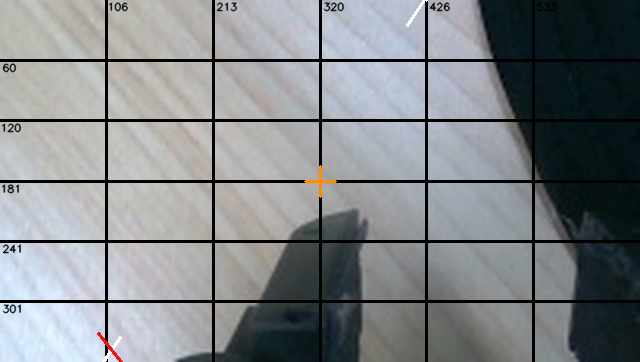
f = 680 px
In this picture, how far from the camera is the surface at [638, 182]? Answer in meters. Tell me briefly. Around 0.132 m.
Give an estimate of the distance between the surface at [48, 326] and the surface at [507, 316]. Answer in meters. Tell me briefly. Around 0.092 m.
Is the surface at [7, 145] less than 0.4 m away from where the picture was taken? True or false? true
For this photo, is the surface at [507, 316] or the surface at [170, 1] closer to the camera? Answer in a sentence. The surface at [507, 316] is nearer the lens.
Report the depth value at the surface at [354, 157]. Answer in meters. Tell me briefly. 0.148 m or so.
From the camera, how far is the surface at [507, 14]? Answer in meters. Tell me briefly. Maybe 0.151 m.
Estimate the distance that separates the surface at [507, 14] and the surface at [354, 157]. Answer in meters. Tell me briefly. Just about 0.047 m.
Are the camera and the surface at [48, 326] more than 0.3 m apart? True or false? false
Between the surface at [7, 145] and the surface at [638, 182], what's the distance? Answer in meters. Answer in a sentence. I get 0.132 m.
